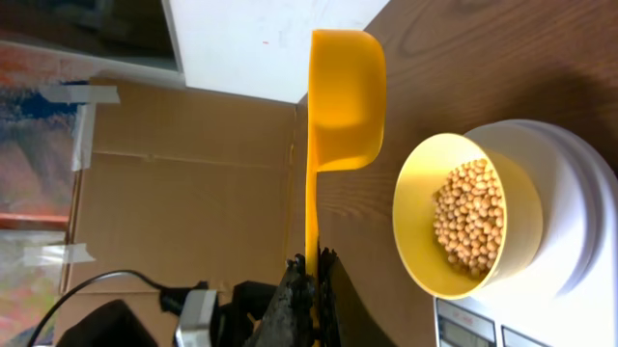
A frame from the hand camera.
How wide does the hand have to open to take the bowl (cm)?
11.6
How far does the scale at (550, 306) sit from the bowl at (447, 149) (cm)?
12.6
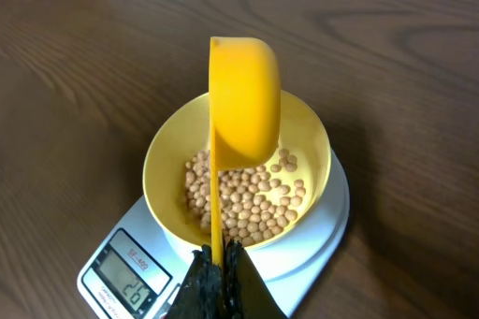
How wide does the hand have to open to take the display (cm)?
1.9
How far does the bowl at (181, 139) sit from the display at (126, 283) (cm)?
12.1
